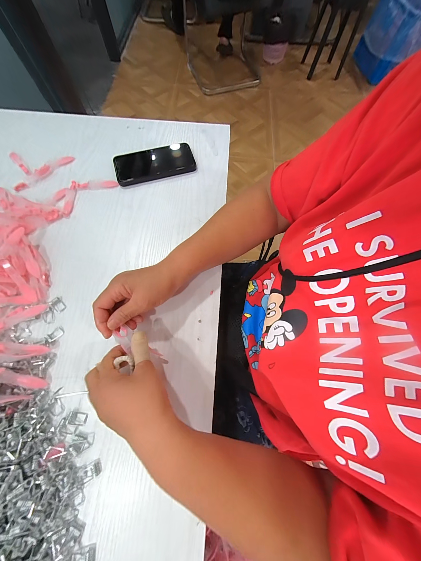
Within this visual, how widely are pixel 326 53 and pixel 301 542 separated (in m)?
2.196

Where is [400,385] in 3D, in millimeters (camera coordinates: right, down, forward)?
(138, 77, 148)

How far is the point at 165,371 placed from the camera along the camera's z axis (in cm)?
29.2

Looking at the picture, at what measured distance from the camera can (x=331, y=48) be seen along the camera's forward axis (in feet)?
4.346

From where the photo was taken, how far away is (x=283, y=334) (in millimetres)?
239

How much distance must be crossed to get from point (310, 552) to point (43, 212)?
56.1 cm

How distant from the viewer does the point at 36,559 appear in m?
0.212

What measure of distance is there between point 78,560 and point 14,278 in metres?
0.359

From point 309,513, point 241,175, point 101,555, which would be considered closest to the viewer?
point 309,513

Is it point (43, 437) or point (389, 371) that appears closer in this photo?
point (389, 371)

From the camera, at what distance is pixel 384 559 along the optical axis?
0.140 meters

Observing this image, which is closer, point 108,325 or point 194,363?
point 108,325

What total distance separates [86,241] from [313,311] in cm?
37.5

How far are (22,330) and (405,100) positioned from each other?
0.508m

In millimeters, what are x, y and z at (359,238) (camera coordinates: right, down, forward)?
(136, -39, 185)

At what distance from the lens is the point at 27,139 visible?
16.87 inches

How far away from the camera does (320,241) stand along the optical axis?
0.213 metres

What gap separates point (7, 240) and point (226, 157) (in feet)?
1.383

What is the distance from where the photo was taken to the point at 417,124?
0.149 m

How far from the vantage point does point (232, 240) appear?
11.92 inches

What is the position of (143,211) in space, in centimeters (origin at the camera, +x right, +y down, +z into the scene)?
(-12.7, -13.0, 38.4)

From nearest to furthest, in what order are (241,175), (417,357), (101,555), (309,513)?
(417,357), (309,513), (101,555), (241,175)

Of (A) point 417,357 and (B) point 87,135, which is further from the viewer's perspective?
(B) point 87,135
